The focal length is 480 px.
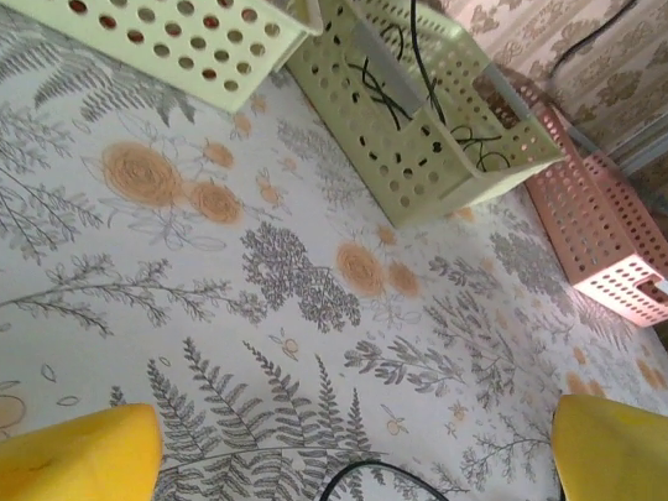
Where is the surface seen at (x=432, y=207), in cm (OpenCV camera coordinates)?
(7.4, -3.3, 36.1)

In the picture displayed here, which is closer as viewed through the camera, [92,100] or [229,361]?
[229,361]

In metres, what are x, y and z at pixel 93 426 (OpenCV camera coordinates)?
(-0.041, 0.030, 0.083)

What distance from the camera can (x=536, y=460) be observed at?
0.330 meters

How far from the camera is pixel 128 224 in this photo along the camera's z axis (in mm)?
227

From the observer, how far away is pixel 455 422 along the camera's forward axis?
29.9 cm

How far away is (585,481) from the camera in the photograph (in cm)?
8.2

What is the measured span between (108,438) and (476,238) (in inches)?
17.03

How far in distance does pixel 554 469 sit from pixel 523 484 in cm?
4.7

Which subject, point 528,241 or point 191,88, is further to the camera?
point 528,241

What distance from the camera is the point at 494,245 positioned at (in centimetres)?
48.9

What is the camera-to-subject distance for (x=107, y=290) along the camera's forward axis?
203mm

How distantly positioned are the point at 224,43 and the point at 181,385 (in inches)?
7.47

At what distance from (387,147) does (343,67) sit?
7.3 centimetres

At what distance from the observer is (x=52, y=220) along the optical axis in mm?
204

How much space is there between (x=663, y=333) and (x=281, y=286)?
2.451ft

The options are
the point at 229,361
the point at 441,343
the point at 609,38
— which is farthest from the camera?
the point at 609,38

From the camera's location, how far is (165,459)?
0.181 meters

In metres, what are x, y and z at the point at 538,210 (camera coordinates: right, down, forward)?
(0.278, -0.054, 0.644)

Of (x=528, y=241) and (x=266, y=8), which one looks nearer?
(x=266, y=8)

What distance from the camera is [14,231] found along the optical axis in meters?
0.192

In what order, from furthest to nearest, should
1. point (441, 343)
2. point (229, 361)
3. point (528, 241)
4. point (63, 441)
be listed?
point (528, 241) → point (441, 343) → point (229, 361) → point (63, 441)

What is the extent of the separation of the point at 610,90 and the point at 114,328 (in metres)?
0.832
